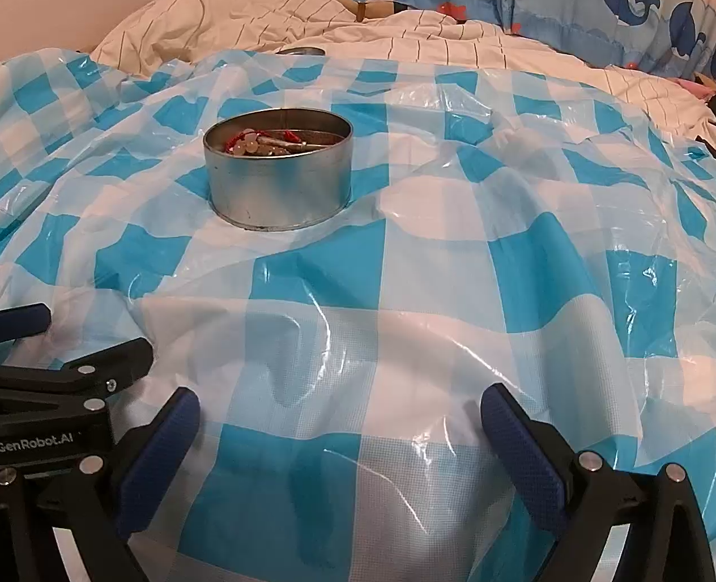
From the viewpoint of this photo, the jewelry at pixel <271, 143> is 19.5 centimeters away.
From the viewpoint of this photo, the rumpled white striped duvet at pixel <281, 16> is 67.7 centimeters away.
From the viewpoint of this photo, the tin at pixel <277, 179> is 17.9 centimeters away.
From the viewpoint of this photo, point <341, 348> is 13.7 centimeters away.
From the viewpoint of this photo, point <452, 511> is 9.3 centimeters away.
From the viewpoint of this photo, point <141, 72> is 50.2 centimeters away.
